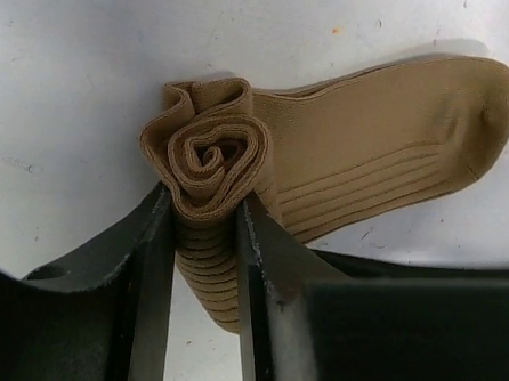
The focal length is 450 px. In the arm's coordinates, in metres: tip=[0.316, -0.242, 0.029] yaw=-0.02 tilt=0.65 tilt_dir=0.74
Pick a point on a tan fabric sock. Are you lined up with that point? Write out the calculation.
Tan fabric sock: pixel (334, 153)
Going straight down, the gripper lands at: (207, 191)
Error right in the picture ~ 0.066 m
Error up in the picture ~ -0.008 m (measured in the arm's xy plane; from this camera angle, the point appears above the landing spot)
Picture right, in the arm's axes = (cos(yaw), sin(yaw)) = (cos(-0.02), sin(-0.02)) = (1.000, -0.020)
Picture up, in the arm's axes = (-sin(yaw), cos(yaw)) = (0.020, 1.000)
Move = error right * picture right + error up * picture up = 0.066 * (1.000, -0.020) + (-0.008) * (0.020, 1.000) = (0.066, -0.009) m
New position = tip + move = (0.316, -0.242) + (0.066, -0.009) = (0.382, -0.251) m
Distance to move = sqrt(0.066**2 + (-0.009)**2) = 0.067 m
Lined up (within 0.02 m)? 0.067 >= 0.02, so no
